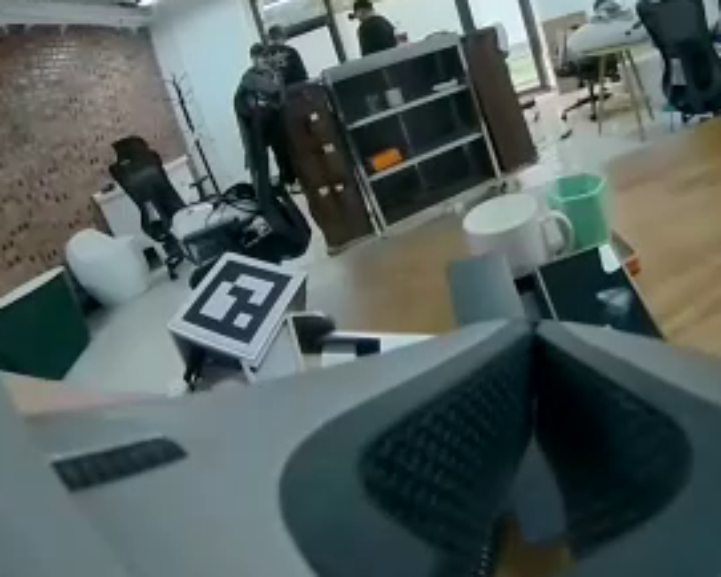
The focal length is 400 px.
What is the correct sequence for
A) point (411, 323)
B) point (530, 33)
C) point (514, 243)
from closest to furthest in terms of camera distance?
point (514, 243) < point (411, 323) < point (530, 33)

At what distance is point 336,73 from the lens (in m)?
1.757

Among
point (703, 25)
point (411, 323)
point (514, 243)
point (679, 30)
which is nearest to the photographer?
point (514, 243)

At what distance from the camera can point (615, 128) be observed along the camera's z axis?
2.261 meters

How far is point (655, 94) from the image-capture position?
6.674 ft

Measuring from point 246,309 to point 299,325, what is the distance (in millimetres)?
33

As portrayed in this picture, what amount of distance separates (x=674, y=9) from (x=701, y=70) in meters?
0.336

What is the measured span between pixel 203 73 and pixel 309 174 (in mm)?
3365

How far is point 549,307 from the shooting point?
0.288 metres

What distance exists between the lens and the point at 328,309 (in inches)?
23.85

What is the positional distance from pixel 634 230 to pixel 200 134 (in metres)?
5.082

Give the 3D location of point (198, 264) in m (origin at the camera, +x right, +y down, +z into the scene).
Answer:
(-0.688, -0.074, 1.846)

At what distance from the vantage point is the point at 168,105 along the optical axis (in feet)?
14.743

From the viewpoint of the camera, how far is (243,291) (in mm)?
266

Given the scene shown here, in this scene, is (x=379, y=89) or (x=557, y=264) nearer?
(x=557, y=264)

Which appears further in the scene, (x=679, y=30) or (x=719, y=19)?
(x=719, y=19)

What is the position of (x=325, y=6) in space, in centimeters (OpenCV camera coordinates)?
(-60.6, -294.7, 385.6)

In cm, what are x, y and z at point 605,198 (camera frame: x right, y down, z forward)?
(24.0, -7.9, 34.7)

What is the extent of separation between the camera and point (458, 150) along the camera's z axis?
2.293 meters

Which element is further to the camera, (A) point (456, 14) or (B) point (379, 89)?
(A) point (456, 14)

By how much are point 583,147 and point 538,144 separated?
0.395 m

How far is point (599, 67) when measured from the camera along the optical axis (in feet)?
6.730

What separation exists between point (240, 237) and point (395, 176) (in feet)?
3.209
